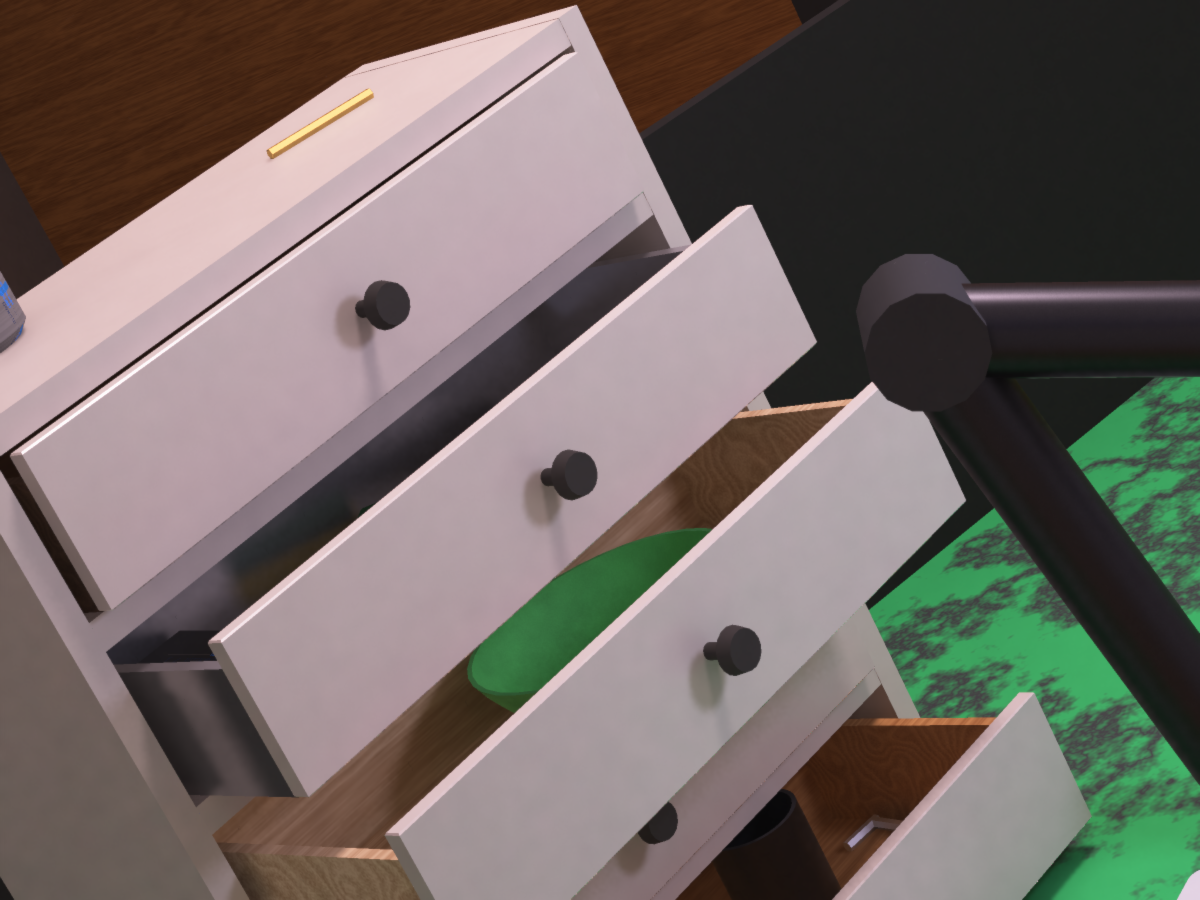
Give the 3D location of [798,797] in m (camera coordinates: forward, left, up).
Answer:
(1.967, -0.134, -0.234)

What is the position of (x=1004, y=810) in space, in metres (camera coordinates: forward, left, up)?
(1.779, -0.247, -0.220)

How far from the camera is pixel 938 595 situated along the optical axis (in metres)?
2.286

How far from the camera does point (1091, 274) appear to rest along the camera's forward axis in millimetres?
2441

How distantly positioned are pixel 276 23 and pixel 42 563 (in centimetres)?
320.6

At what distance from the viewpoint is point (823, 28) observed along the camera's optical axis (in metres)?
2.282

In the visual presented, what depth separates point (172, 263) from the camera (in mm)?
1625

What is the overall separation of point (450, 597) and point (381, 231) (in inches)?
8.83

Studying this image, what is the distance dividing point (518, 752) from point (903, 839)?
31.7cm

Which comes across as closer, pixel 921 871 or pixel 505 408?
pixel 505 408

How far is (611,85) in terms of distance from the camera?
1.785 metres

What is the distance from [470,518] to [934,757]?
45.8 centimetres

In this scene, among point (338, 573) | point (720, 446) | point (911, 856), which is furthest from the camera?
point (720, 446)

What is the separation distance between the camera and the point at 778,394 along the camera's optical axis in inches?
89.26

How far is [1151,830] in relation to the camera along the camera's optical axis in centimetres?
182.8

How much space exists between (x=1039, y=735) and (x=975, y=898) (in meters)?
0.116

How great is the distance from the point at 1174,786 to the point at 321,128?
68.1 cm

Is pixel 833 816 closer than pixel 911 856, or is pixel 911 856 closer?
pixel 911 856

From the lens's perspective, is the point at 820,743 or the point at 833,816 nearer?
the point at 820,743

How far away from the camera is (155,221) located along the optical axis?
5.784ft

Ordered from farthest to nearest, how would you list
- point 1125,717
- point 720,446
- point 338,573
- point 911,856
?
point 1125,717 > point 720,446 > point 911,856 > point 338,573

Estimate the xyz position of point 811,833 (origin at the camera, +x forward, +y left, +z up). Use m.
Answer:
(1.835, -0.133, -0.241)

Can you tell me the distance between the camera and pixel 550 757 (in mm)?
1515
